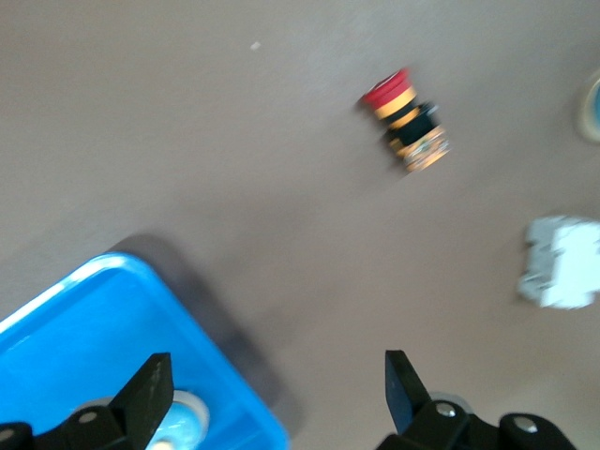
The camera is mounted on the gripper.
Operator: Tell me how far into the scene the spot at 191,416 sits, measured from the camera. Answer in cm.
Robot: 34.3 cm from the camera.
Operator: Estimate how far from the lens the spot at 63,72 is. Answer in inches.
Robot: About 11.5 in.
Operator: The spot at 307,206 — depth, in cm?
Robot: I'd say 32.9 cm.
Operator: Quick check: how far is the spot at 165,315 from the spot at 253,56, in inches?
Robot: My estimate is 9.6 in.
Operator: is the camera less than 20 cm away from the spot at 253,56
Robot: nope
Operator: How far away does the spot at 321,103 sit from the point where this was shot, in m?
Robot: About 0.310 m from the camera.
